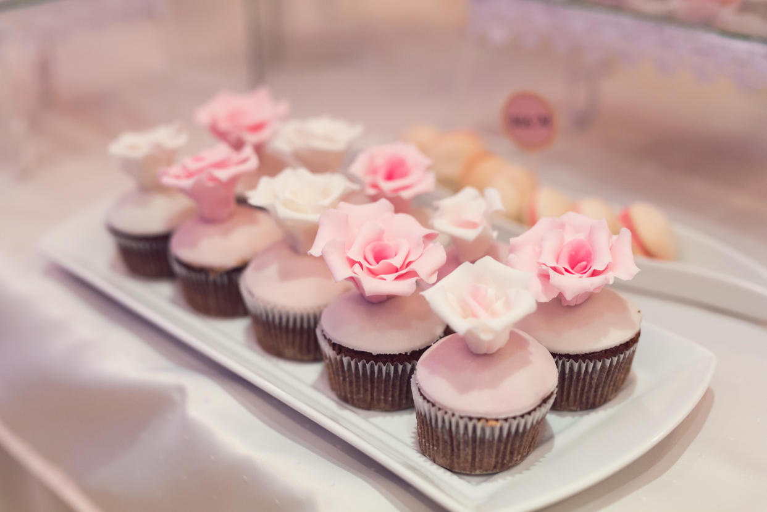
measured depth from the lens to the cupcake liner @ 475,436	494 mm
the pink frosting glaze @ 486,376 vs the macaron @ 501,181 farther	the macaron
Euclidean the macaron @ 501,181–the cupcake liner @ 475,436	244 mm
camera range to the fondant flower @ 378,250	527 mm
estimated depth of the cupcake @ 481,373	497 mm
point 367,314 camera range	545 mm
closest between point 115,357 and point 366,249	point 366,249
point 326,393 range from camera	576 mm
